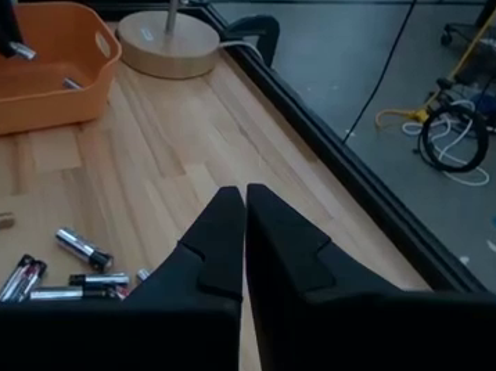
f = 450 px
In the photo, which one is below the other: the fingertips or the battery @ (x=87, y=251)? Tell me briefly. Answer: The battery @ (x=87, y=251) appears below the fingertips in the photo.
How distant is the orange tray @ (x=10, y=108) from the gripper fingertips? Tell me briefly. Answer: The orange tray @ (x=10, y=108) lies roughly 14.0 in from the fingertips.
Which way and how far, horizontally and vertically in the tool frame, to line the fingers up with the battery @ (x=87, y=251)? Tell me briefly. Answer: You'd move 3.4 in left and 6.1 in down.
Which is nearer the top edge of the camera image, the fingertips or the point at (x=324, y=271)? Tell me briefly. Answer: The fingertips are closer to the top edge than the point at (x=324, y=271).
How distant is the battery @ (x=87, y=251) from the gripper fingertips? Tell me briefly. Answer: The battery @ (x=87, y=251) lies roughly 10.3 in from the fingertips.
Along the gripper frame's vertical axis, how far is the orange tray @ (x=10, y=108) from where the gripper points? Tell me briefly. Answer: Move 2.9 in down.
